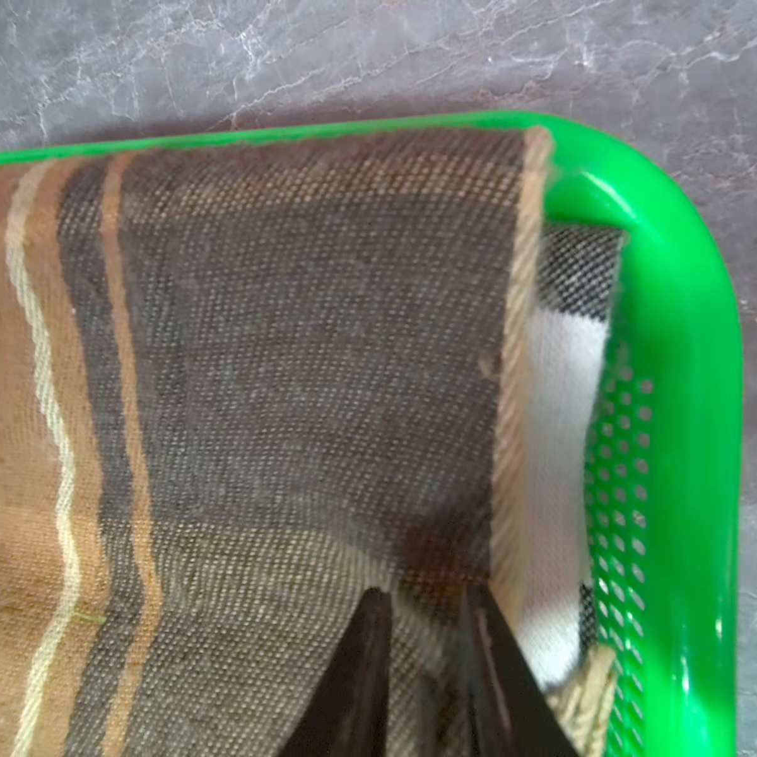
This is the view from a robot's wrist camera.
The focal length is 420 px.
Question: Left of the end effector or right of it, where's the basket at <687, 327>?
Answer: right

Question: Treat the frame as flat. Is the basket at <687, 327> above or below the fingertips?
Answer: above

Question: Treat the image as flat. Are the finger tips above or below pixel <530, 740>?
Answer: above

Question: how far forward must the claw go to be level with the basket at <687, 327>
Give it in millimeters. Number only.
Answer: 44

